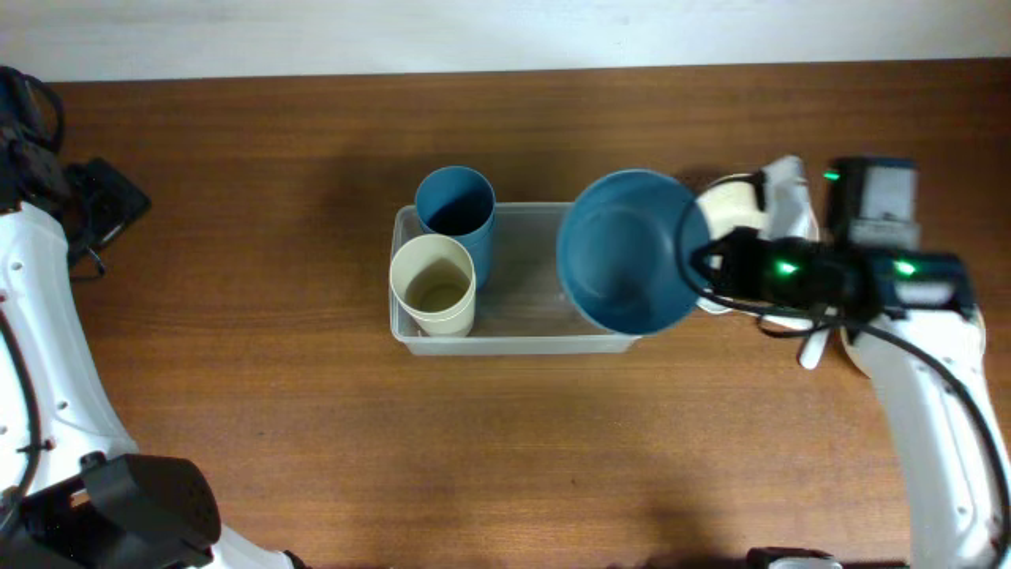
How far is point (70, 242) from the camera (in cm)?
59.3
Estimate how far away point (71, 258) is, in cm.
62.8
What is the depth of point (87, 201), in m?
0.639
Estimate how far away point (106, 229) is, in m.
0.641
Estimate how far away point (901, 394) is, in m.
0.480
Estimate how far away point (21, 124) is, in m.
0.537
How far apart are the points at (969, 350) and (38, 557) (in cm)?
58.9
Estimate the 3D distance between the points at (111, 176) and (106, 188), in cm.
2.7
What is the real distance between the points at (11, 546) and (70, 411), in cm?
7.6
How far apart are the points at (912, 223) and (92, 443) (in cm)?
59.0
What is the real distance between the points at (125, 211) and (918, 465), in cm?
65.9
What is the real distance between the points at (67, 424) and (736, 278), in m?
0.525
